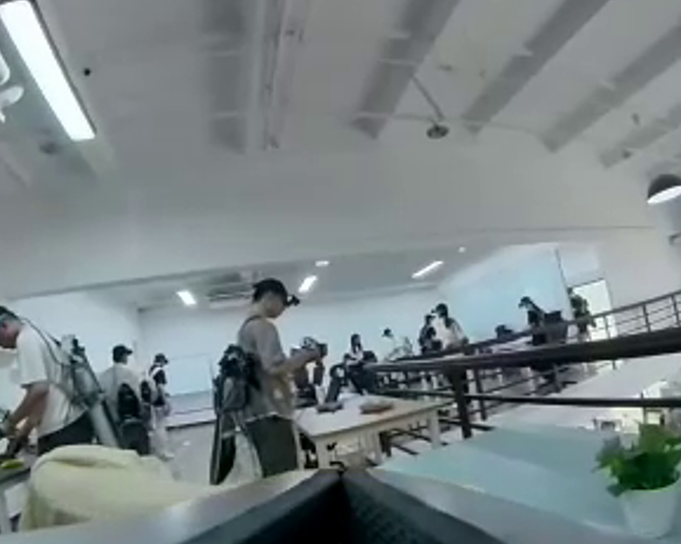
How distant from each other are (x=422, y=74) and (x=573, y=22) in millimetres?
1559

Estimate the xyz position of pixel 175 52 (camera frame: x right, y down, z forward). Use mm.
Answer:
(-1229, -1649, 2332)

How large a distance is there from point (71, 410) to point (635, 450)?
2.294 m

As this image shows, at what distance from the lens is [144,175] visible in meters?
3.300

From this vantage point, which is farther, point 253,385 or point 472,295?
point 472,295

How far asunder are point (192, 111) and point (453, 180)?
116.39 inches

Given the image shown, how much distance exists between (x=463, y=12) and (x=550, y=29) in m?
1.030

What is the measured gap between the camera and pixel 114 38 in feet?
6.621

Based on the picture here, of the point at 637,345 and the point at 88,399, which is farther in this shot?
the point at 88,399

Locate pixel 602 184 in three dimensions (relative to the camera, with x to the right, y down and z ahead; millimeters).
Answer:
(4145, -1443, 4867)

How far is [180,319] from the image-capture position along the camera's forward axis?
519.9 centimetres

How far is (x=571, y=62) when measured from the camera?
3236mm

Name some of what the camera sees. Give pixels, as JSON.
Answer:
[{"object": "garment", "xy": [97, 486]}]

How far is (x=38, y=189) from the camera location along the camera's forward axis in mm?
3008

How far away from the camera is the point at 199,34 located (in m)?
2.243

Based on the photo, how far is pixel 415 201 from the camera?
12.927ft

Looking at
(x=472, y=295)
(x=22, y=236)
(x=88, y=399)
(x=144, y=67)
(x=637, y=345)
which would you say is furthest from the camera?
(x=472, y=295)

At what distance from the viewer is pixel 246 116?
308.1cm
